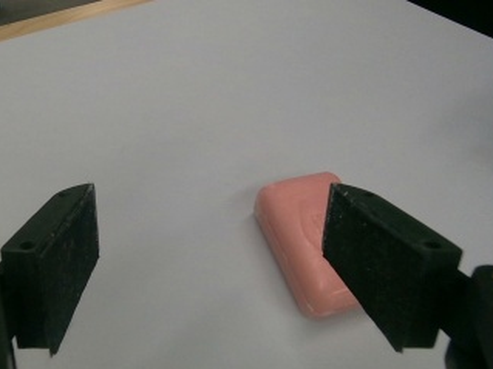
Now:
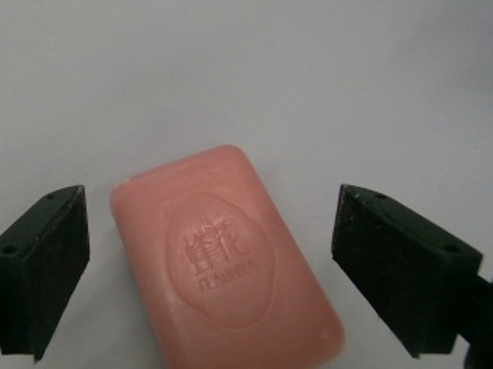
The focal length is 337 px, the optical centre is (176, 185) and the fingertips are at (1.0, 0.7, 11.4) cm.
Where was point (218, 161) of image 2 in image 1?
[324, 179]
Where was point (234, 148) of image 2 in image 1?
[332, 173]
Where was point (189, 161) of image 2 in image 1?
[307, 177]
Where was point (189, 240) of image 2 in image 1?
[313, 217]
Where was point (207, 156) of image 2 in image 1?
[317, 176]
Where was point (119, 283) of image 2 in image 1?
[254, 245]
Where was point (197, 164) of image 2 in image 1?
[312, 179]
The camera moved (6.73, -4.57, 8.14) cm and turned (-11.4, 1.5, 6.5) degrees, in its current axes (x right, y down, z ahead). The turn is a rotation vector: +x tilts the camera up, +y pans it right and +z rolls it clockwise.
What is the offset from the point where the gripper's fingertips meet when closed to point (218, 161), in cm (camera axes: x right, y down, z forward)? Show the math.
In image 1: (324, 179)
Lens distortion: small
Without the rotation = (324, 179) rotated by (11.4, -1.5, -6.5) degrees = (312, 95)
Parallax in x = 312 - 218 = 94 px
Pixels from centre = 312 - 176 = 136 px
Depth = (focal length * move right - pixels from centre * move ahead) / parallax = (337 * 6.73 - 136 * 8.14) / 94 = (2268.01 - 1107.04) / 94 = 1160.97 / 94 = 12.4 cm
Right of the camera = (x - centre x) * depth / focal length = (218 - 176) * 12.4 / 337 = 1.5 cm
Down from the camera = (y - centre y) * depth / focal length = (161 - 185) * 12.4 / 337 = -0.9 cm
From the fingertips = (right, down, depth) - fingertips = (1.5, -0.9, 12.4) - (1.0, 0.7, 11.4) = (0.5, -1.6, 1.0) cm
Between the fingers? maybe
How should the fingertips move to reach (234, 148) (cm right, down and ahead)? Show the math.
In image 1: (332, 173)
Lens distortion: small
Without the rotation = (332, 173) rotated by (11.4, -1.5, -6.5) degrees = (320, 87)
Parallax in x = 320 - 234 = 86 px
Pixels from centre = 320 - 176 = 144 px
Depth = (focal length * move right - pixels from centre * move ahead) / parallax = (337 * 6.73 - 144 * 8.14) / 86 = (2268.01 - 1172.16) / 86 = 1095.85 / 86 = 12.7 cm
Right of the camera = (x - centre x) * depth / focal length = (234 - 176) * 12.7 / 337 = 2.2 cm
Down from the camera = (y - centre y) * depth / focal length = (148 - 185) * 12.7 / 337 = -1.4 cm
From the fingertips = (right, down, depth) - fingertips = (2.2, -1.4, 12.7) - (1.0, 0.7, 11.4) = (1.2, -2.1, 1.3) cm
Between the fingers? no
